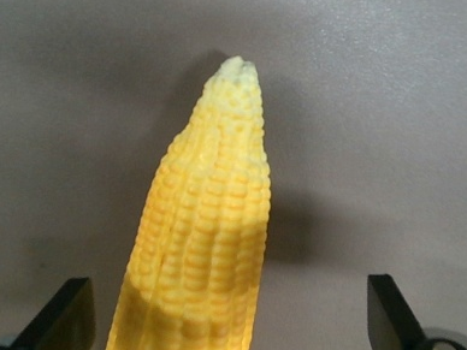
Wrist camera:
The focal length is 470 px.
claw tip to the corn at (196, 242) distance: 0.039 m
